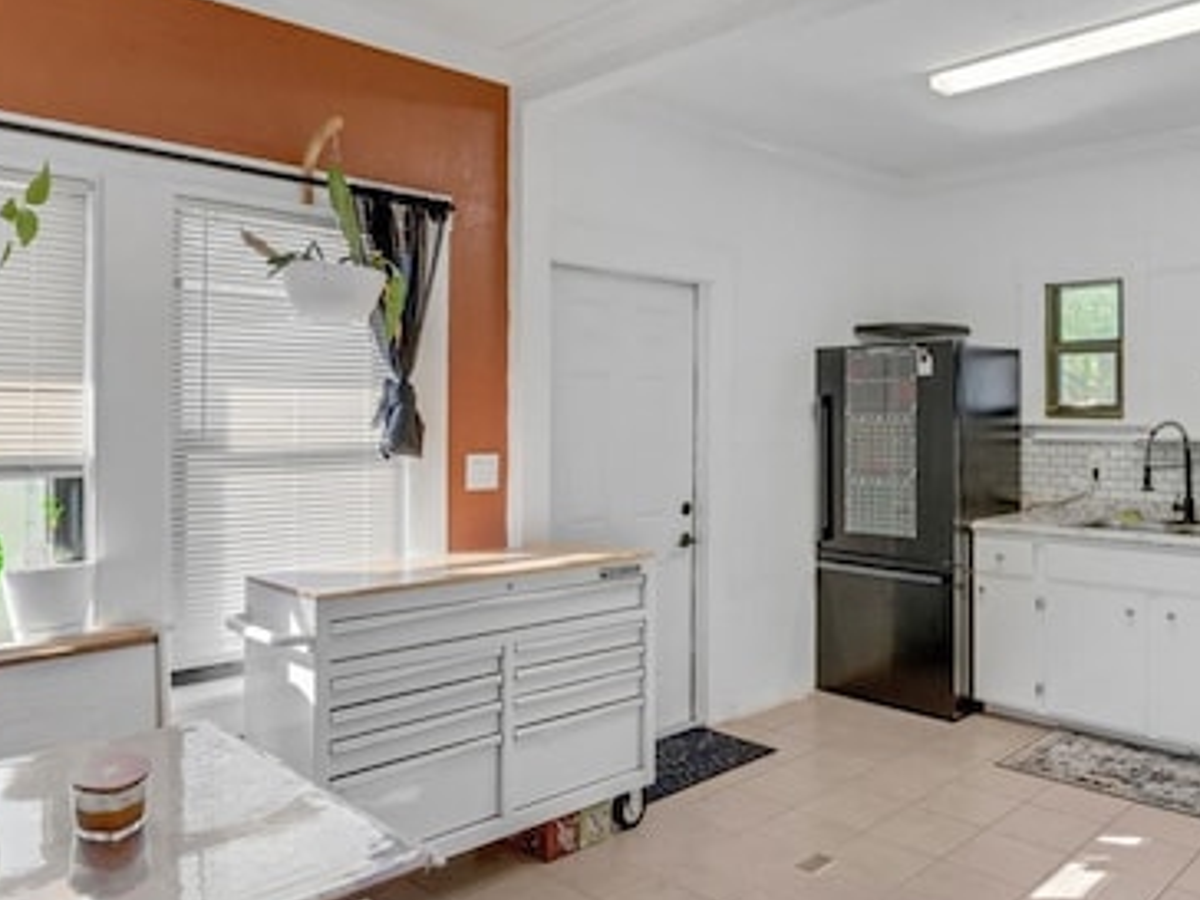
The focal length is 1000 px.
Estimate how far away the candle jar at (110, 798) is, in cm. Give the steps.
Opposite edges: (110, 751), (110, 844)
Physical size ≈ 13.2 cm
Size in pixels = 844 - 751 = 93 px
Depth = focal length · physical size / size in pixels = 1000 · 13.2 / 93 = 141.9 cm
